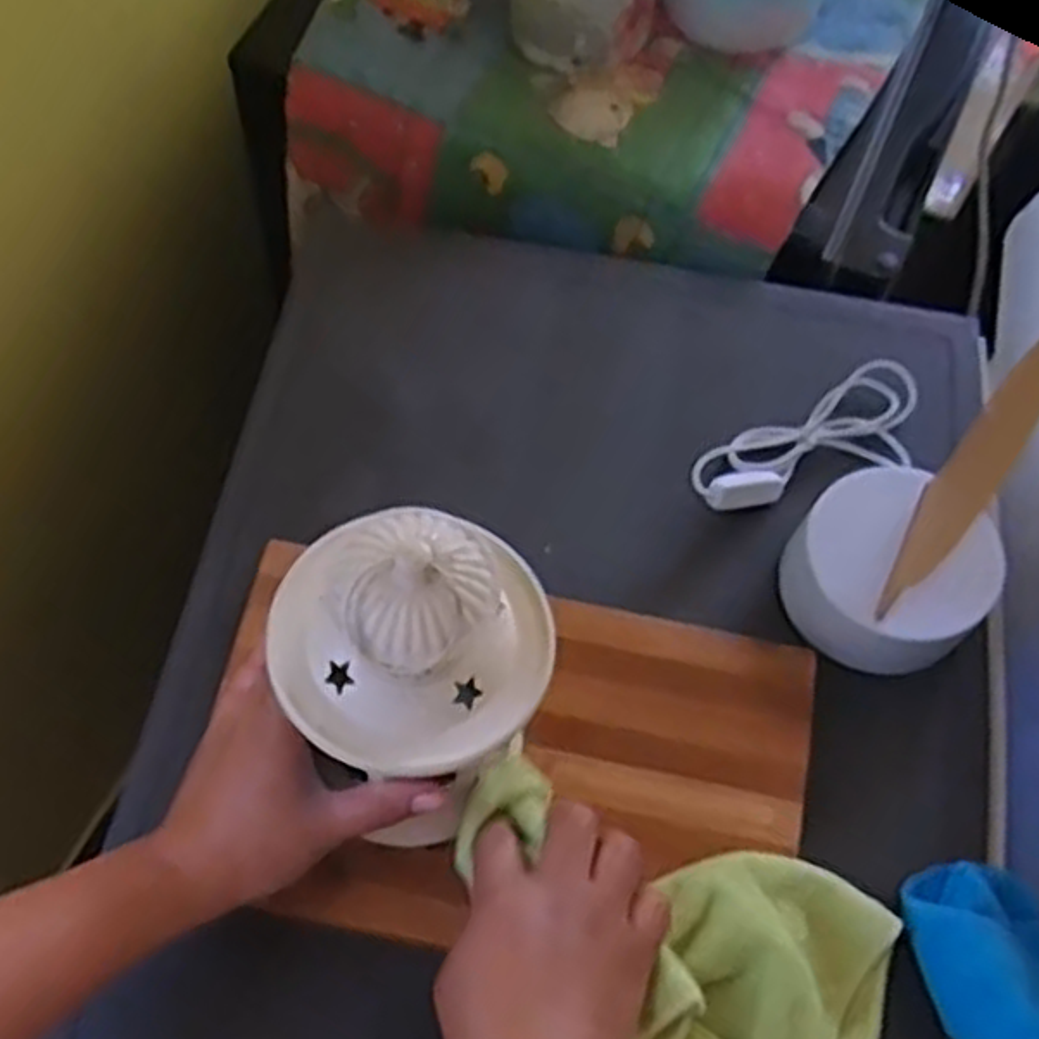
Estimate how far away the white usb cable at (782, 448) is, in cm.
59.7
